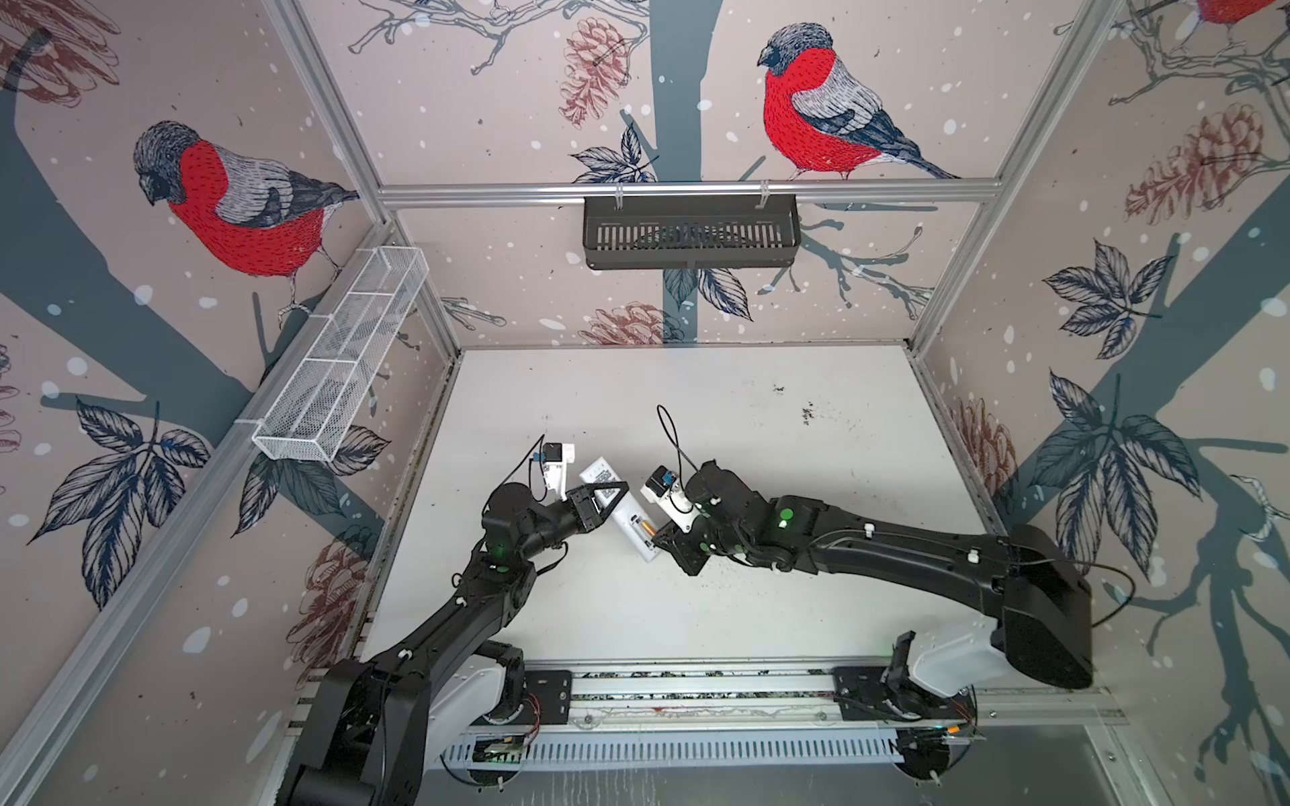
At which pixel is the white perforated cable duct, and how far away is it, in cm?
(684, 745), 71.2 cm
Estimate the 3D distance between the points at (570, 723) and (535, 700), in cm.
6.3
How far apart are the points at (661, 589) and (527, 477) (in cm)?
31.4
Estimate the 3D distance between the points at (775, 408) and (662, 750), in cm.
68.6
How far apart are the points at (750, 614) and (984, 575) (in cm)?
46.7
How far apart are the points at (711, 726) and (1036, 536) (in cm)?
53.2
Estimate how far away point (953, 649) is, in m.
0.56
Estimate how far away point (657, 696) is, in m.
0.76
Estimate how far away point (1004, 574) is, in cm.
43.7
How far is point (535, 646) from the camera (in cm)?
82.1
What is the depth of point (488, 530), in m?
0.64
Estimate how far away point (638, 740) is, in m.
0.72
